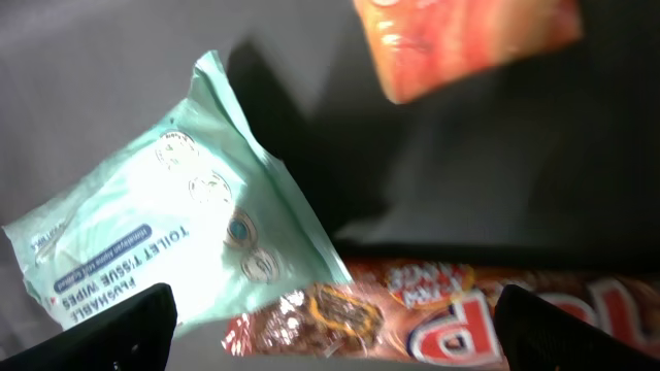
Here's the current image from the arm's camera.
Relative to the pale green packet, is the gripper on the right or the left in this photo?
A: right B: left
-> A
Moving the pale green packet horizontally to reach the red wrapper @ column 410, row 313: right or left?
A: left B: right
-> B
Does 0.015 metres of forward motion overshoot the pale green packet, in terms of where the gripper's fingertips end up?
A: No B: Yes
-> A
In the image, going from the pale green packet to the red wrapper, is the direction up or down?
A: down B: up
-> A
